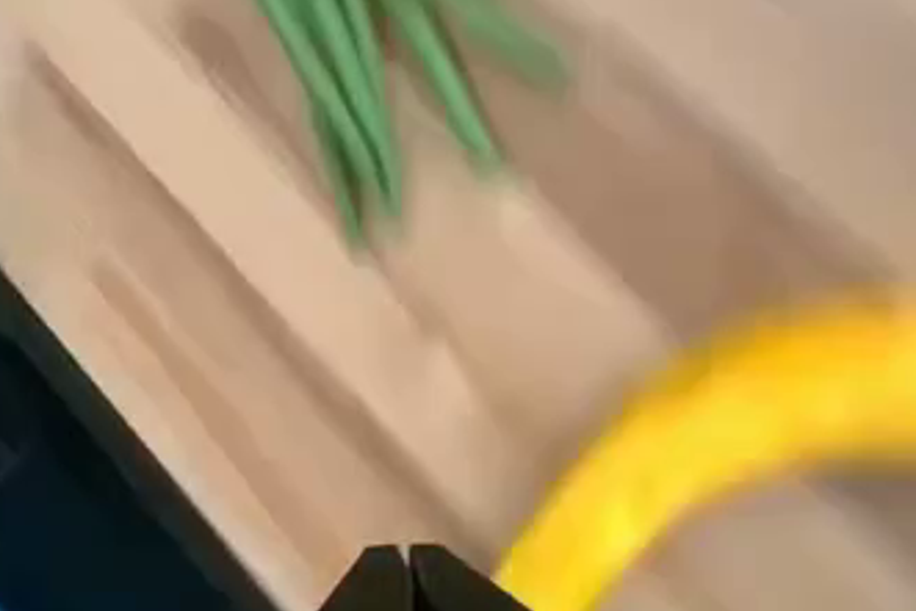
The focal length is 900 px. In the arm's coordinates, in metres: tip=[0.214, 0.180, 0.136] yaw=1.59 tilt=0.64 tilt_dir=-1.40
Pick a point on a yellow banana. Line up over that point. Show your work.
Yellow banana: at (906, 382)
Spot straight below the gripper: (733, 291)
Offset right in the image: about 0.040 m
Offset up in the image: about -0.012 m
Image right, in the arm's axes = (cos(yaw), sin(yaw)) = (cos(1.59), sin(1.59)) = (-0.019, 1.000)
Image up, in the arm's axes = (-sin(yaw), cos(yaw)) = (-1.000, -0.019)
Move = offset right * image right + offset up * image up = 0.040 * (-0.019, 1.000) + (-0.012) * (-1.000, -0.019) = (0.011, 0.040) m
Target = tip + move = (0.214, 0.180) + (0.011, 0.040) = (0.225, 0.220) m
Distance to move = sqrt(0.011^2 + 0.040^2) = 0.041 m
Lined up before moving (within 0.02 m)? 0.041 >= 0.02, so no
